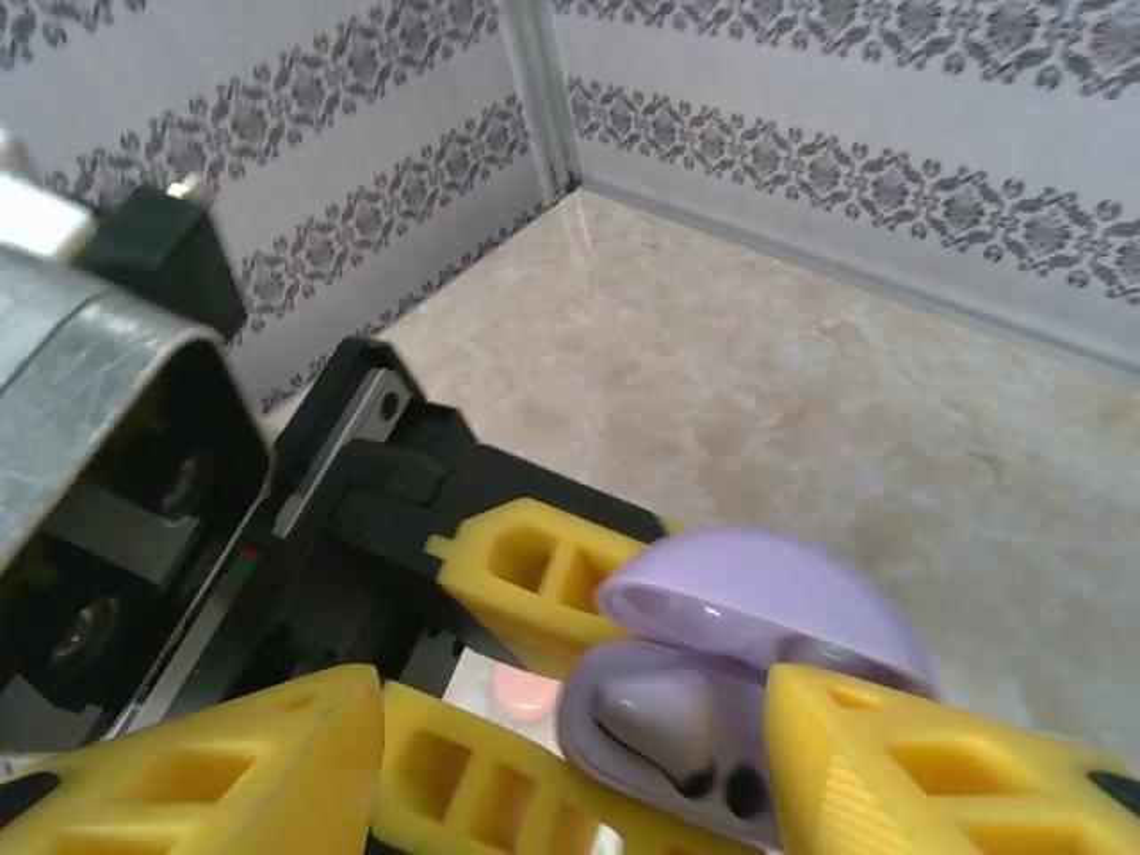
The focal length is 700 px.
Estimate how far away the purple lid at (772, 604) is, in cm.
9.2
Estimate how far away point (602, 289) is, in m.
0.672
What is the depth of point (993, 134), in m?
0.484
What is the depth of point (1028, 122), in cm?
46.3
